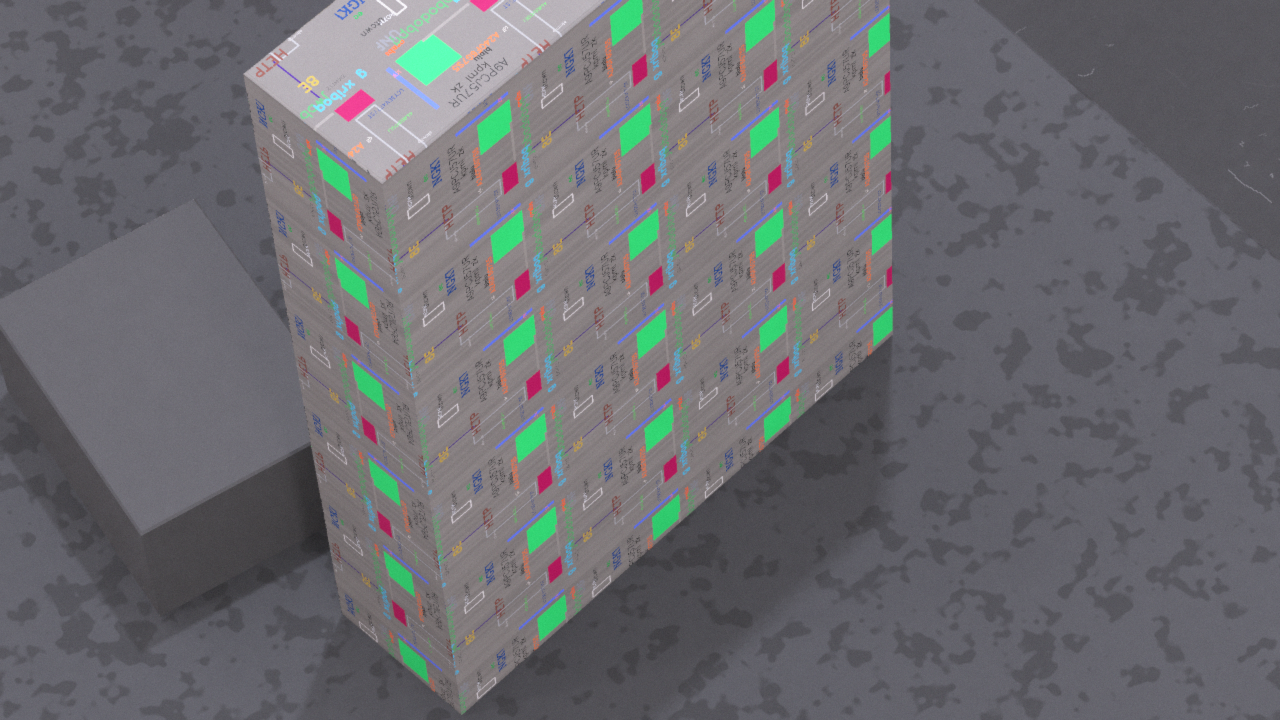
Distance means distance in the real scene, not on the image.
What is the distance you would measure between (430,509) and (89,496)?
179 millimetres

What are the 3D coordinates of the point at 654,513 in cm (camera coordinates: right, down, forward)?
(0.5, 5.0, 163.2)

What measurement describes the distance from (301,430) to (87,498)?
0.277ft

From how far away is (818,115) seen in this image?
61.06 inches

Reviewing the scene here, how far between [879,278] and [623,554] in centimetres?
12.5

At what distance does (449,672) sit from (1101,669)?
20.8 cm

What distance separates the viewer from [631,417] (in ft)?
5.176

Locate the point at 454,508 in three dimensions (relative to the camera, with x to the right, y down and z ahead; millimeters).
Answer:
(-56, 45, 1524)

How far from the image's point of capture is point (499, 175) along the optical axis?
1.423 meters

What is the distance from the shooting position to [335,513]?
157.9cm

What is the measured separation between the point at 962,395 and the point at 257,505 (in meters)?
0.238

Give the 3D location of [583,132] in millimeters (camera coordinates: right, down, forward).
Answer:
(-16, -65, 1445)

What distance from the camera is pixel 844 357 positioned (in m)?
1.670

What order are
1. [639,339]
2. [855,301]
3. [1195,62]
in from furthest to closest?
[1195,62], [855,301], [639,339]

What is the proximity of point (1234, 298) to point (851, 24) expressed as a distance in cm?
22.4

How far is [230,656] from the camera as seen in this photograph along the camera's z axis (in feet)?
5.348

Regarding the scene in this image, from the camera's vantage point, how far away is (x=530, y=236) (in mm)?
1458

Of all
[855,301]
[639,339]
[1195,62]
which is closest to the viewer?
[639,339]

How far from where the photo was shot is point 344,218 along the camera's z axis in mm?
1414

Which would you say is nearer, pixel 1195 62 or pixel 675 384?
pixel 675 384

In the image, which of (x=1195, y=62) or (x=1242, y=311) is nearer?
(x=1242, y=311)

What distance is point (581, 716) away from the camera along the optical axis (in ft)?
5.287

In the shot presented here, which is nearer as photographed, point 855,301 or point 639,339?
point 639,339
